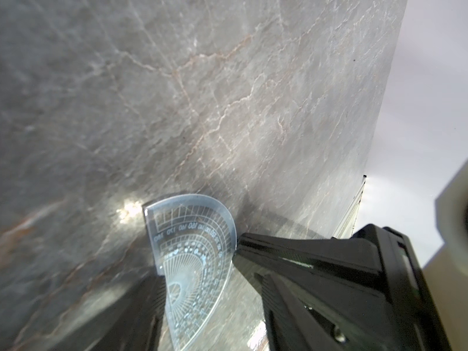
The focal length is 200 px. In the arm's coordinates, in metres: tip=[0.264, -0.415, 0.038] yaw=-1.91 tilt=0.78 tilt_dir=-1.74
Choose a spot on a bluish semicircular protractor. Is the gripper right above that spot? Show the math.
Bluish semicircular protractor: pixel (194, 242)
Where the gripper would land: (187, 263)
Gap right in the picture ≈ 0.005 m
Gap up in the picture ≈ 0.009 m
Picture right, in the arm's axes = (cos(yaw), sin(yaw)) = (cos(-1.91), sin(-1.91)) = (-0.333, -0.943)
Picture up, in the arm's axes = (-sin(yaw), cos(yaw)) = (0.943, -0.333)
Move = gap right × picture right + gap up × picture up = 0.005 × (-0.333, -0.943) + 0.009 × (0.943, -0.333) = (0.007, -0.008) m
Target = tip + move = (0.264, -0.415) + (0.007, -0.008) = (0.271, -0.423) m
Length of the move = √(0.007² + (-0.008)²) = 0.011 m
Lined up (within 0.02 m)? 0.011 < 0.02, so yes
